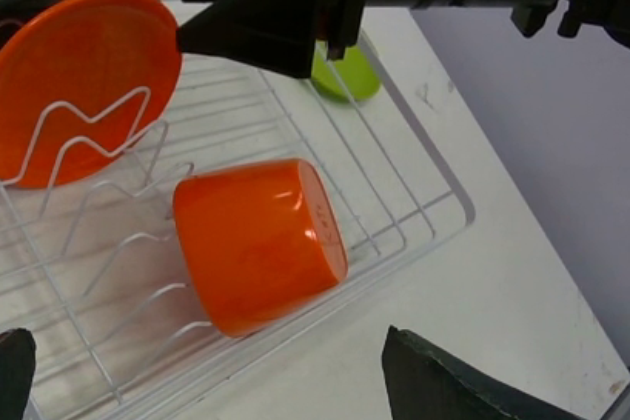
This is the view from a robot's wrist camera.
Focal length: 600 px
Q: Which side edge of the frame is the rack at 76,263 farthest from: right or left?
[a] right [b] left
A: a
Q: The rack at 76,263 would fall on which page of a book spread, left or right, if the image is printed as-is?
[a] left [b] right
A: a
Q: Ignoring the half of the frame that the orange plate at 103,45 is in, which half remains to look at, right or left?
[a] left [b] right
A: b
